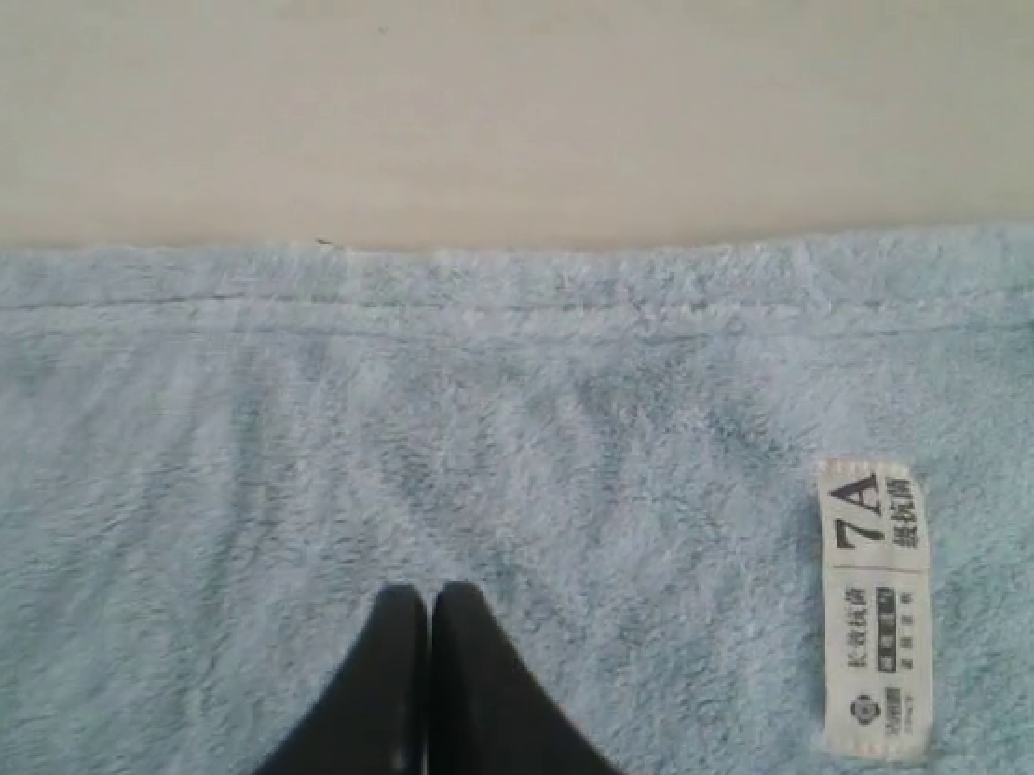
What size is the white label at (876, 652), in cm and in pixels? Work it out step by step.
True span ≈ 5.9 cm
Endpoints: (871, 461), (880, 759)
Span in pixels = √((880 - 871)² + (759 - 461)²) = 298 px
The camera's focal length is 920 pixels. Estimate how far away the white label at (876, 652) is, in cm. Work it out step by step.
Depth = focal length × true span / span in pixels = 920 × 5.9 / 298 = 18.2 cm
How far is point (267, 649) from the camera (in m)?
0.205
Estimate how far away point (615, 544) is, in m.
0.198
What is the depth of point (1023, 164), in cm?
20.7
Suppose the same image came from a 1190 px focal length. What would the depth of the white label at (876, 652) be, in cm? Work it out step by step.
Depth = focal length × true span / span in pixels = 1190 × 5.9 / 298 = 23.6 cm
